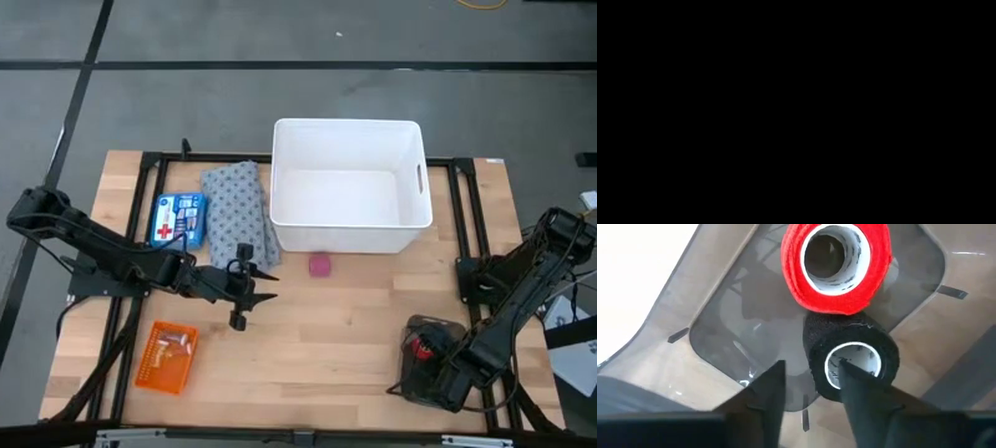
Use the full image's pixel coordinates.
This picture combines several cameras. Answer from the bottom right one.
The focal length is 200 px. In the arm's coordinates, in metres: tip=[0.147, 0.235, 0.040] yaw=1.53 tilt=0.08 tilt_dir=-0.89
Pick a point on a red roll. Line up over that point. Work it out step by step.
Red roll: pixel (837, 264)
Spot straight below the gripper: (816, 370)
Offset right in the image ≈ 0.015 m
Offset up in the image ≈ 0.051 m
Image right, in the arm's axes = (cos(yaw), sin(yaw)) = (cos(1.53), sin(1.53)) = (0.041, 0.999)
Image up, in the arm's axes = (-sin(yaw), cos(yaw)) = (-0.999, 0.041)
Move = offset right × image right + offset up × image up = 0.015 × (0.041, 0.999) + 0.051 × (-0.999, 0.041) = (-0.050, 0.017) m
Target = tip + move = (0.147, 0.235) + (-0.050, 0.017) = (0.097, 0.252) m
Length of the move = √((-0.050)² + 0.017²) = 0.053 m
Lined up already (within 0.02 m)? 0.053 ≥ 0.02, so no
